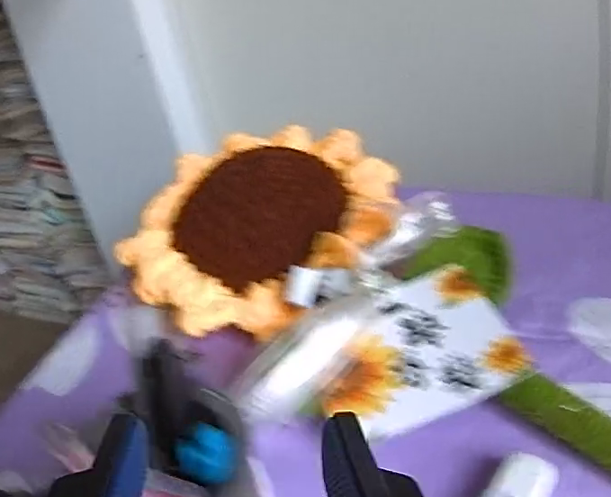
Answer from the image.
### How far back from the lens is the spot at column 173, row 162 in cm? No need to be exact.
approx. 75 cm

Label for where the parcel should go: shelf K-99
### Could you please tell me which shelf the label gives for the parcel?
The label gives shelf K-99 for the parcel.

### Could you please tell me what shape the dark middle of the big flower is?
The dark middle of the flower is roughly round.

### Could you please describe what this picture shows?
A slightly blurry view shows a soft sunflower with a green stem, a flower-printed white card and other small items on a covered table, with gripper fingers at the bottom edge.

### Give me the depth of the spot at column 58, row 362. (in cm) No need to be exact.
approx. 37 cm

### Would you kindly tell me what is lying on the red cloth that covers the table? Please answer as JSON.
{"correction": "The cloth covering the table is purple with white patches, not red.", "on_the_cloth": ["a soft sunflower", "a white card with printed flowers", "some clear plastic wrapping"]}

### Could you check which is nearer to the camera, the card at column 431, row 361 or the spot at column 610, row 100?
the card at column 431, row 361

